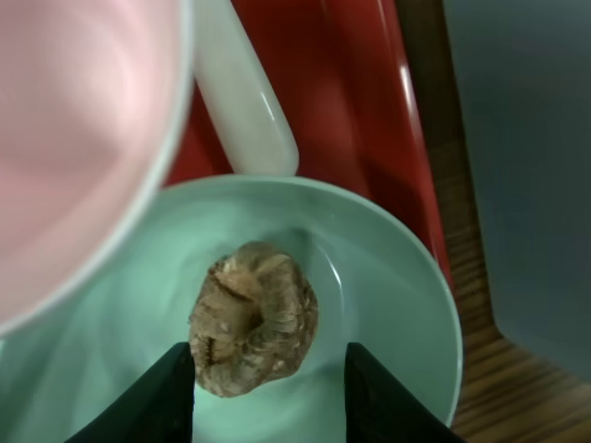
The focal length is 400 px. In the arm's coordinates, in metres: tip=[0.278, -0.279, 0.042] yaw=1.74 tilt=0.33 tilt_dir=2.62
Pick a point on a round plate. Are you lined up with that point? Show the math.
Round plate: pixel (66, 364)
Going straight down, the gripper lands at: (258, 337)
Gap right in the picture ~ -0.053 m
Gap up in the picture ~ -0.011 m
Picture right, in the arm's axes = (cos(yaw), sin(yaw)) = (cos(1.74), sin(1.74)) = (-0.168, 0.986)
Picture up, in the arm's axes = (-sin(yaw), cos(yaw)) = (-0.986, -0.168)
Move = gap right * picture right + gap up * picture up = -0.053 * (-0.168, 0.986) + (-0.011) * (-0.986, -0.168) = (0.020, -0.050) m
New position = tip + move = (0.278, -0.279) + (0.020, -0.050) = (0.298, -0.329) m
Distance to move = sqrt(0.020**2 + (-0.050)**2) = 0.054 m
Lined up (within 0.02 m)? 0.054 >= 0.02, so no
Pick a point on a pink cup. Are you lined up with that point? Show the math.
Pink cup: pixel (32, 85)
Going straight down, the gripper lands at: (258, 337)
Gap right in the picture ~ -0.060 m
Gap up in the picture ~ 0.067 m
Picture right, in the arm's axes = (cos(yaw), sin(yaw)) = (cos(1.74), sin(1.74)) = (-0.168, 0.986)
Picture up, in the arm's axes = (-sin(yaw), cos(yaw)) = (-0.986, -0.168)
Move = gap right * picture right + gap up * picture up = -0.060 * (-0.168, 0.986) + 0.067 * (-0.986, -0.168) = (-0.056, -0.070) m
New position = tip + move = (0.278, -0.279) + (-0.056, -0.070) = (0.222, -0.349) m
Distance to move = sqrt((-0.056)**2 + (-0.070)**2) = 0.090 m
Lined up (within 0.02 m)? 0.090 >= 0.02, so no
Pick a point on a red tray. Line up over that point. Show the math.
Red tray: pixel (325, 39)
Going straight down, the gripper lands at: (258, 337)
Gap right in the picture ~ 0.028 m
Gap up in the picture ~ 0.085 m
Picture right, in the arm's axes = (cos(yaw), sin(yaw)) = (cos(1.74), sin(1.74)) = (-0.168, 0.986)
Picture up, in the arm's axes = (-sin(yaw), cos(yaw)) = (-0.986, -0.168)
Move = gap right * picture right + gap up * picture up = 0.028 * (-0.168, 0.986) + 0.085 * (-0.986, -0.168) = (-0.089, 0.013) m
New position = tip + move = (0.278, -0.279) + (-0.089, 0.013) = (0.189, -0.266) m
Distance to move = sqrt((-0.089)**2 + 0.013**2) = 0.090 m
Lined up already (within 0.02 m)? 0.090 >= 0.02, so no
